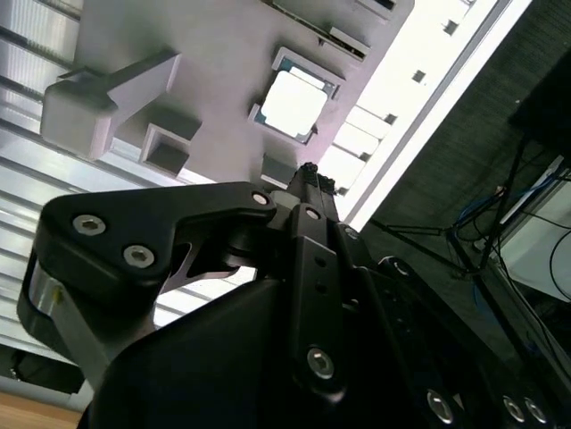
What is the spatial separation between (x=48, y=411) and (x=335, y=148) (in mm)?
935

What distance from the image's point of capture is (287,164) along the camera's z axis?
0.324m

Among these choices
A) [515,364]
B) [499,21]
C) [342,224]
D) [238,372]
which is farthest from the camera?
[515,364]

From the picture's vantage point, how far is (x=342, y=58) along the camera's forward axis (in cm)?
27.2

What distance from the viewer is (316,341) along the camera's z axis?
68mm

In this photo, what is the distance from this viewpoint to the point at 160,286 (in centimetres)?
7.3

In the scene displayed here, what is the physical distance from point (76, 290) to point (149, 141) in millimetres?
223

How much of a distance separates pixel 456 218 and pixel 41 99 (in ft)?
4.367

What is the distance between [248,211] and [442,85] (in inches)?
10.01

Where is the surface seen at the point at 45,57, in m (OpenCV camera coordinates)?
(-0.194, -0.126, 0.285)

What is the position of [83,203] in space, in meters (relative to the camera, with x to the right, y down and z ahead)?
(-0.044, -0.002, 0.078)

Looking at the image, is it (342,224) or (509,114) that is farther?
(509,114)

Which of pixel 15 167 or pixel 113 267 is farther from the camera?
pixel 15 167

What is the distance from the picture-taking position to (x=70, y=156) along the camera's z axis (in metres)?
0.332

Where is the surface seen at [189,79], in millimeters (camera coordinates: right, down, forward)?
(-77, -108, 286)

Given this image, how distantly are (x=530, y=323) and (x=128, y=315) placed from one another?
3.602 ft

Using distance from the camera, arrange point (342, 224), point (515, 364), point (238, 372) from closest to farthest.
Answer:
point (238, 372)
point (342, 224)
point (515, 364)

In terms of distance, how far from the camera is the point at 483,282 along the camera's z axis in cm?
99.5

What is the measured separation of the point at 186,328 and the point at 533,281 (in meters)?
1.586

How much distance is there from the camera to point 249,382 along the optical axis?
0.203 ft

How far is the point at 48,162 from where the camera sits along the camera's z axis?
0.334m

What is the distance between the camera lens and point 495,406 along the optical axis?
7.7 cm

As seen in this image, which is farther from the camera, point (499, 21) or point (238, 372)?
point (499, 21)
